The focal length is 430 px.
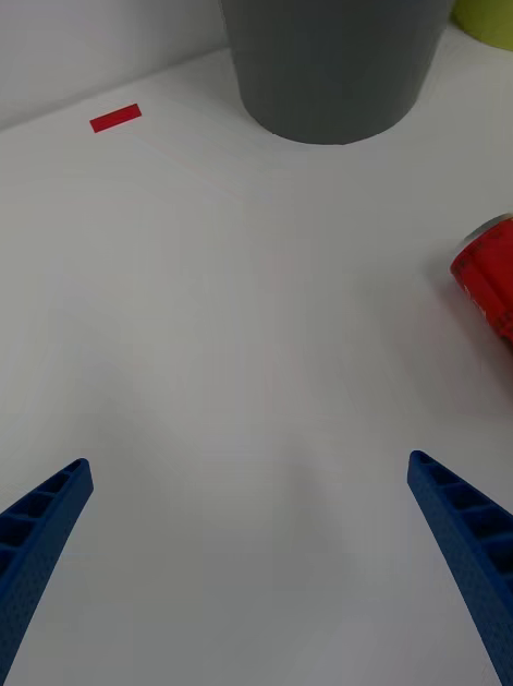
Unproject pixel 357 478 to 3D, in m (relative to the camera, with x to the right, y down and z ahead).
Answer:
(0.057, 0.076, 0.241)

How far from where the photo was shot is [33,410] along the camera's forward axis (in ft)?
0.90

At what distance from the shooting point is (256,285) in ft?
0.99

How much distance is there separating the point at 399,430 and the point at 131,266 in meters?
0.22

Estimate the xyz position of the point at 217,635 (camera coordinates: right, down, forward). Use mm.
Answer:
(-20, 147, 213)

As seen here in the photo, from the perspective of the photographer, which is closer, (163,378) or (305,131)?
(163,378)

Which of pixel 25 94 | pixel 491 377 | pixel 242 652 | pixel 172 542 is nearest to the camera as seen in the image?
pixel 242 652

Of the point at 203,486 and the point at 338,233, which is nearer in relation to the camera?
the point at 203,486

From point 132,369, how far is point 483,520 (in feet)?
0.74

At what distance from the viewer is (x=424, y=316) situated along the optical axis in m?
0.28

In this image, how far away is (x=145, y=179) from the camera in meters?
0.35

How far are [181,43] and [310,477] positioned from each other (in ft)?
1.31

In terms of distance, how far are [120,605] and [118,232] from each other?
0.828ft

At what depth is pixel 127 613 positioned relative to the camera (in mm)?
220

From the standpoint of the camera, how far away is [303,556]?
22.6 cm

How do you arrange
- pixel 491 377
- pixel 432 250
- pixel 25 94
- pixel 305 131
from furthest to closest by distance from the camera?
pixel 25 94
pixel 305 131
pixel 432 250
pixel 491 377

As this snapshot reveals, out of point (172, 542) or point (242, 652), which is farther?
point (172, 542)

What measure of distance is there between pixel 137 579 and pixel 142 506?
0.121 ft

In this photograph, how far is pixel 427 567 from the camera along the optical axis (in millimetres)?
220

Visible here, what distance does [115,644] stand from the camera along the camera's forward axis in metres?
0.21

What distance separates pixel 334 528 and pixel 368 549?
0.065ft

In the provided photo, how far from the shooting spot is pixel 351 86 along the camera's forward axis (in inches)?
11.76

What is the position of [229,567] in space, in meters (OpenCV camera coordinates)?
(-0.015, 0.119, 0.226)
